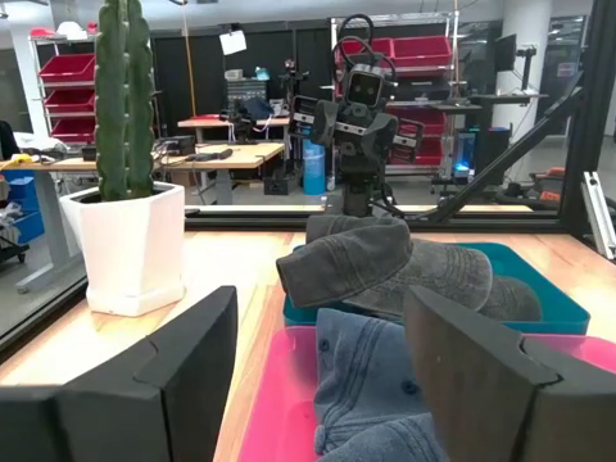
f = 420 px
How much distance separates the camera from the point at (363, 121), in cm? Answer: It's 57.2 cm away.
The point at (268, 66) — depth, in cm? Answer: Estimated at 393.5 cm.
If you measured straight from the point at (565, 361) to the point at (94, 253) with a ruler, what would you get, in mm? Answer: About 501 mm apart.
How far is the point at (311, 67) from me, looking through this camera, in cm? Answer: 392.0 cm or so.
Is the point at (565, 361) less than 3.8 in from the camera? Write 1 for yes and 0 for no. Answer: 1
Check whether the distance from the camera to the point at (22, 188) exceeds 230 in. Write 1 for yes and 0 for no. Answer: 0
